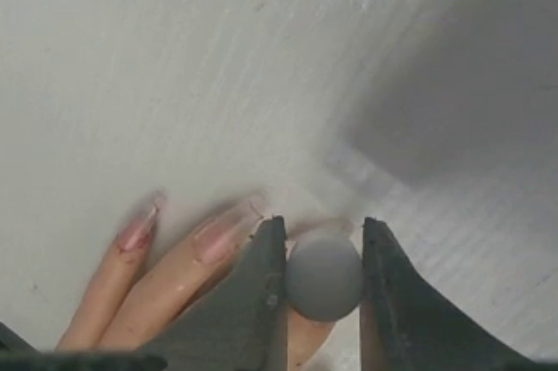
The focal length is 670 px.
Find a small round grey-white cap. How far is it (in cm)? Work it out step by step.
Position in the image: (322, 265)
Opposite edges: (323, 229), (323, 320)
Span in pixels = 320 − 229 = 91 px
Physical span ≈ 1.7 cm
Depth = focal length × physical span ÷ span in pixels = 670 × 1.7 ÷ 91 = 12.5 cm
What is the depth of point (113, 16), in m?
0.166
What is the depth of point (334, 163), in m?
0.161
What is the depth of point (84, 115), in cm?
19.0
